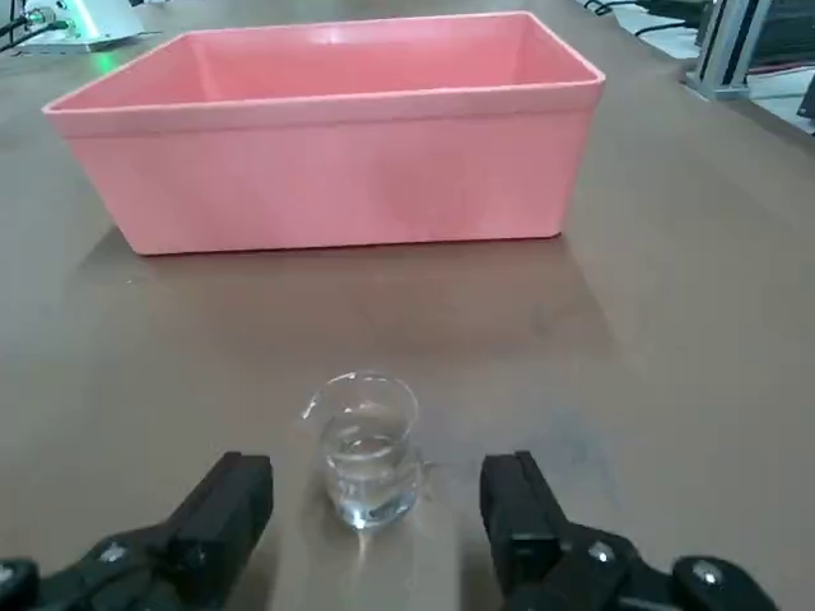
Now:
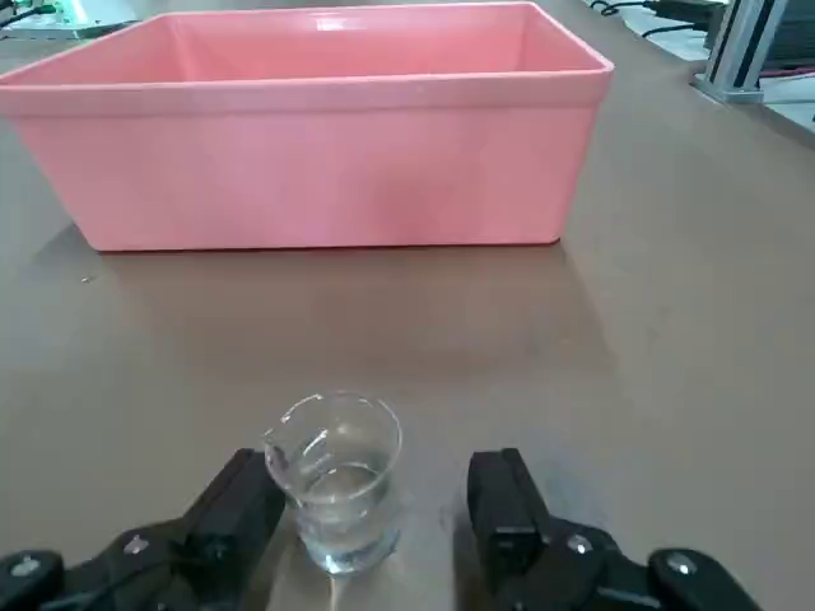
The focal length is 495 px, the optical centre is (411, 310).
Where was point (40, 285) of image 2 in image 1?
[91, 287]
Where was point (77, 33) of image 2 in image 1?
[88, 47]
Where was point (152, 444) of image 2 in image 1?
[209, 420]
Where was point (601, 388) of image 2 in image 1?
[599, 362]
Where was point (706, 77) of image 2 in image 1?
[696, 75]
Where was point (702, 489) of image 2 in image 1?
[686, 442]
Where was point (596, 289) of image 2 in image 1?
[593, 277]
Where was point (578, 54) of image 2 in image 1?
[573, 65]
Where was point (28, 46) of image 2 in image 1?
[43, 61]
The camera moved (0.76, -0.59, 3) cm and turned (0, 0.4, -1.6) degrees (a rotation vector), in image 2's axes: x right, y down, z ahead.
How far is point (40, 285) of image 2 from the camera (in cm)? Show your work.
In image 1: (91, 287)
Lens distortion: small
Corrected for the turn = (91, 287) rotated by (0, -0.4, 1.6) degrees = (87, 278)
Shift in x = 87 - 40 = 47 px
Pixels from centre = 87 - 411 = -324 px
Depth = (focal length * move right - pixels from centre * move ahead) / shift = (495 * 0.76 - (-324) * 3) / 47 = (376.2 - (-972)) / 47 = 1348.2 / 47 = 28.7 cm
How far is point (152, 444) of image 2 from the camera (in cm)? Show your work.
In image 1: (209, 420)
Lens distortion: small
Corrected for the turn = (209, 420) rotated by (0, -0.4, 1.6) degrees = (202, 415)
Shift in x = 202 - 152 = 50 px
Pixels from centre = 202 - 411 = -209 px
Depth = (focal length * move right - pixels from centre * move ahead) / shift = (495 * 0.76 - (-209) * 3) / 50 = (376.2 - (-627)) / 50 = 1003.2 / 50 = 20.1 cm
